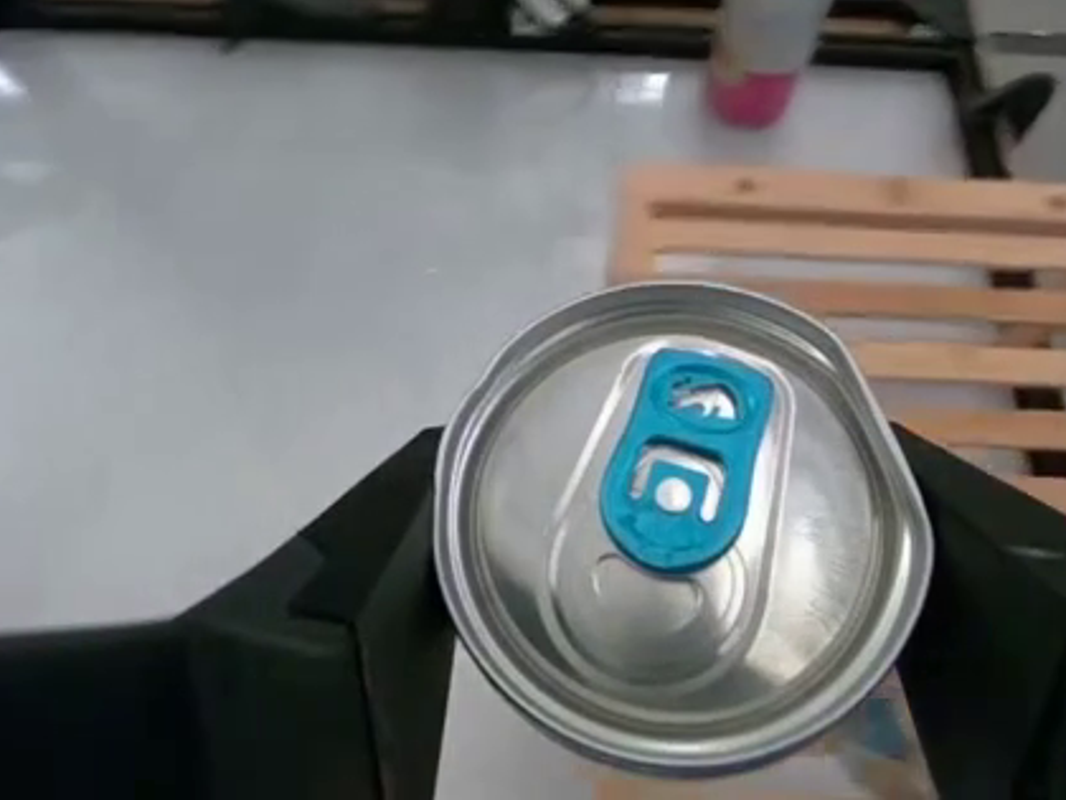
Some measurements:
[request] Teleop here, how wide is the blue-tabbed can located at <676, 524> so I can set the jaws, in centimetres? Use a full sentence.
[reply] A grasp on the blue-tabbed can located at <676, 524> requires a jaw opening of about 5 cm.
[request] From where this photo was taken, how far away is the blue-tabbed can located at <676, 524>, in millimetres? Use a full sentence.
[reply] From the lens, the blue-tabbed can located at <676, 524> is about 86 mm away.
